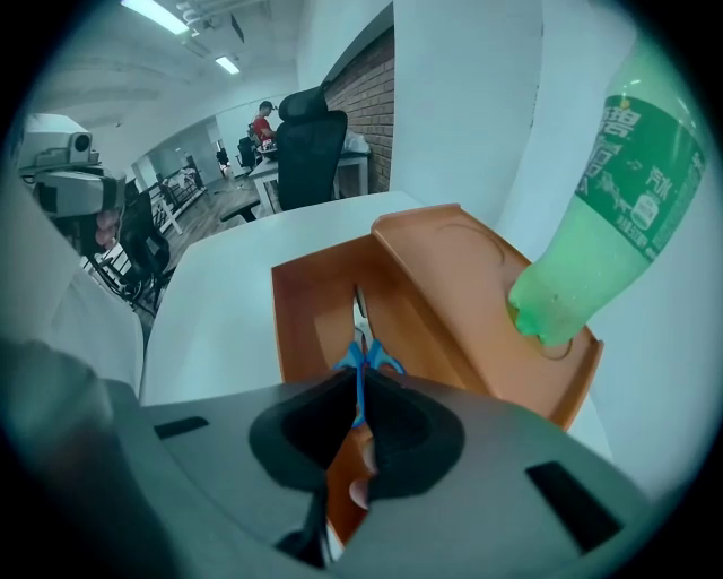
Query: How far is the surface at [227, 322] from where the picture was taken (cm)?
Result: 19.1 cm
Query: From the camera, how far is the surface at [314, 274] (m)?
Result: 0.196 m
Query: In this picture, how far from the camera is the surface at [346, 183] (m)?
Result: 1.388 m
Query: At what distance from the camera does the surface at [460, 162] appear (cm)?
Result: 23.8 cm
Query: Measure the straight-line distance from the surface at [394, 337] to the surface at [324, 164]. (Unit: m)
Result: 0.751 m
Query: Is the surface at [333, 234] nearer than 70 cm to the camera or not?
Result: yes
